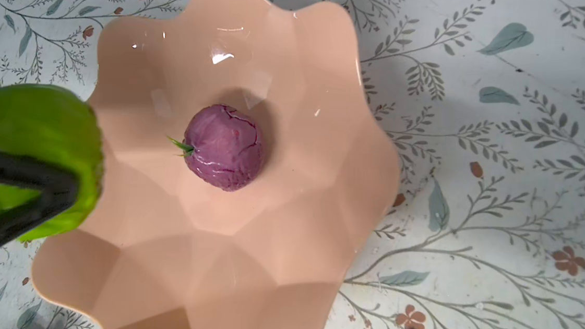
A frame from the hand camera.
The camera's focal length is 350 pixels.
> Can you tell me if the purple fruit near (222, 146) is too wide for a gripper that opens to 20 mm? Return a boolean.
True
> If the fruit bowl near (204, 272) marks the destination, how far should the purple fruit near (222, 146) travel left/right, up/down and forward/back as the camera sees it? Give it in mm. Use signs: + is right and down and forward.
[-15, 83, 25]
